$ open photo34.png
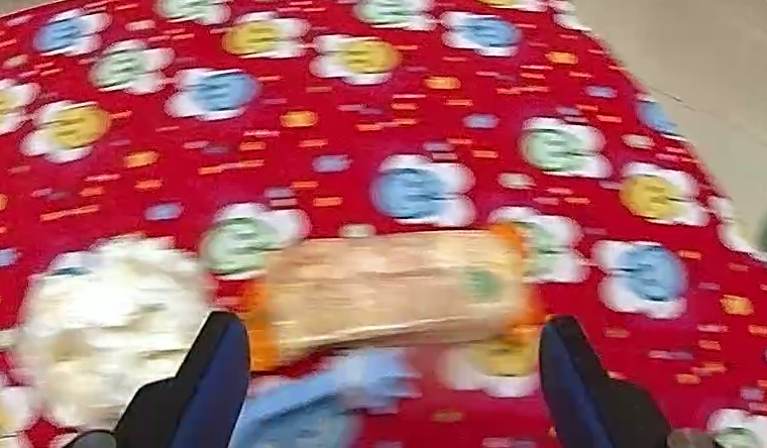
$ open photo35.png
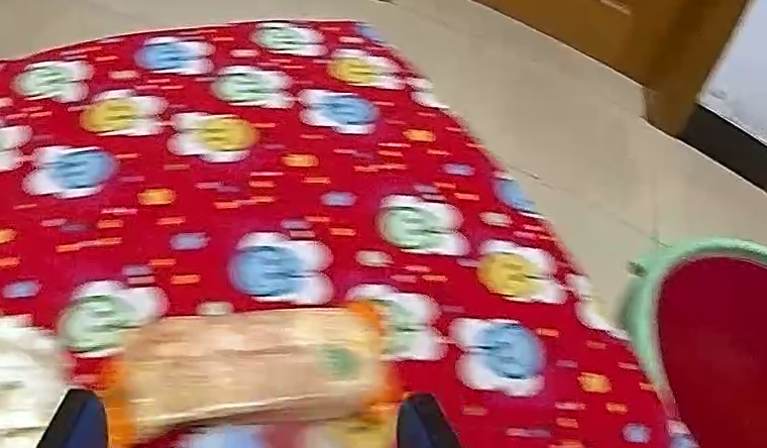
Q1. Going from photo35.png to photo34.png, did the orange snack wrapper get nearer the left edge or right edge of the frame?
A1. right edge

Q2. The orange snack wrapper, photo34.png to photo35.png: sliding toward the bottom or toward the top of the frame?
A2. toward the bottom

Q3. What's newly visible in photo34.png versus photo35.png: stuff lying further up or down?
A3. down

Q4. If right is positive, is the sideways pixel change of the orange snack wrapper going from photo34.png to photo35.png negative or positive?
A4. negative

